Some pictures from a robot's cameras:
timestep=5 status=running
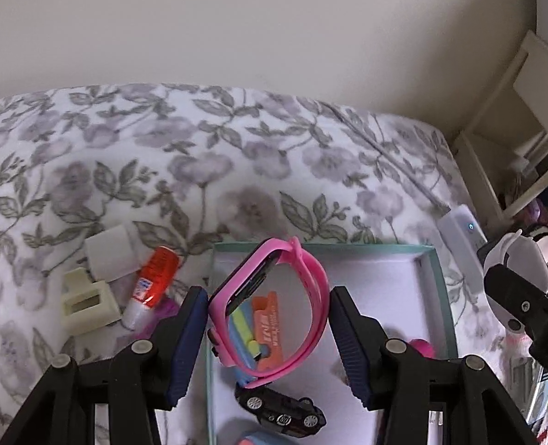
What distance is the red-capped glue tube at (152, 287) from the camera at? 210 millimeters.
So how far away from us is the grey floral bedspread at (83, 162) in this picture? 274 millimeters.
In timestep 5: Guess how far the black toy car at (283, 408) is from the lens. 170 millimeters.
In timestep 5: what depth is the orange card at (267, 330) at 204 millimeters.
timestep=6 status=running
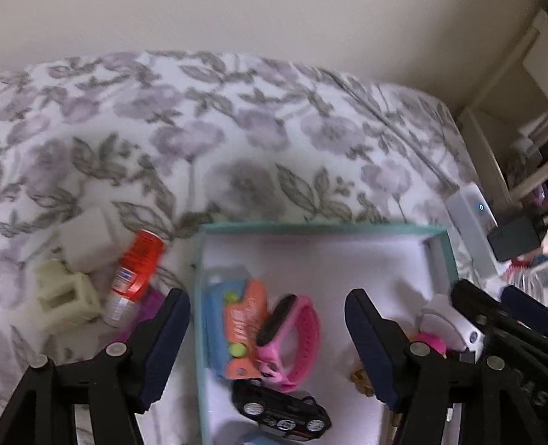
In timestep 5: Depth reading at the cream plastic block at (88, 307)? 182 millimeters.
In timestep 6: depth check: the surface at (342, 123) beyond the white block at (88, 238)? Yep.
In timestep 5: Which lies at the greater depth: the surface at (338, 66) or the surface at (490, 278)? The surface at (338, 66).
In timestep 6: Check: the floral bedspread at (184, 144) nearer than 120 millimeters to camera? Nope.
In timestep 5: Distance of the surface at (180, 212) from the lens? 269 millimeters.
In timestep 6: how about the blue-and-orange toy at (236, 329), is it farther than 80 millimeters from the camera Yep.
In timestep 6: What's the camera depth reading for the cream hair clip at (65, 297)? 160 millimeters.
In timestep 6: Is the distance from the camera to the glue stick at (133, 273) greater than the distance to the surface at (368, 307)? Yep.
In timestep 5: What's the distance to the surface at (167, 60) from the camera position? 342 millimeters.
